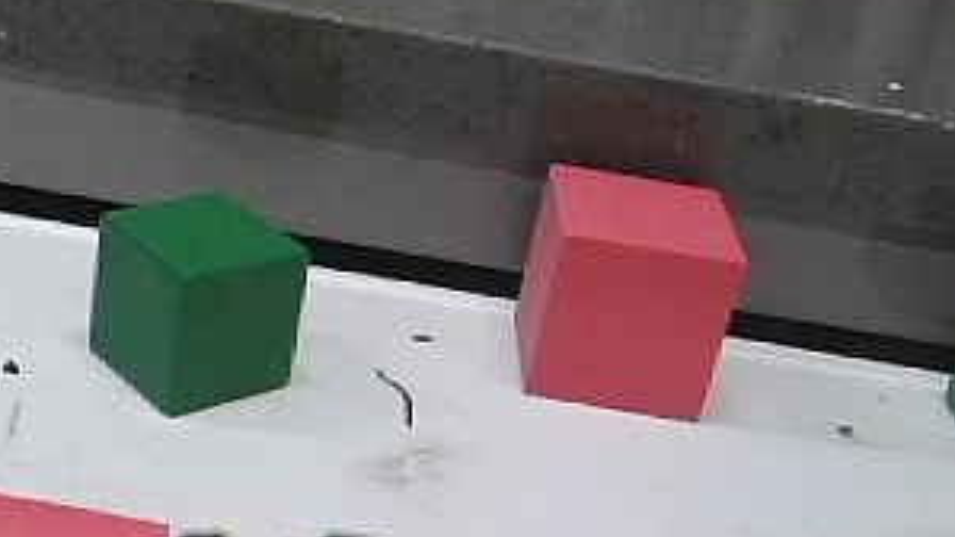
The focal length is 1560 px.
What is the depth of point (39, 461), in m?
0.448
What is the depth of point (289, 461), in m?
0.467
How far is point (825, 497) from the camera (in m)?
0.495
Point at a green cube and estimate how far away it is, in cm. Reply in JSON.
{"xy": [202, 282], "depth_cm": 46.3}
